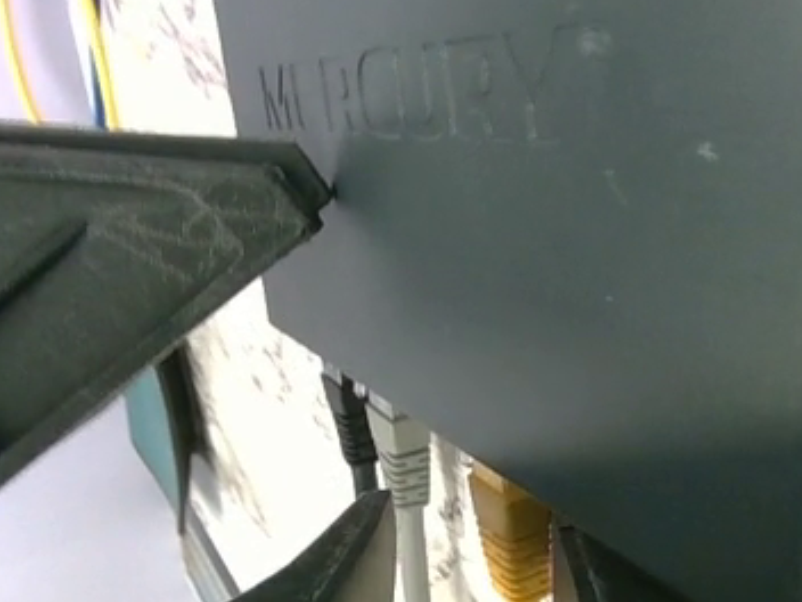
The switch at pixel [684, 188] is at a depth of 3 in.
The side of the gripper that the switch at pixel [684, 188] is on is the right.
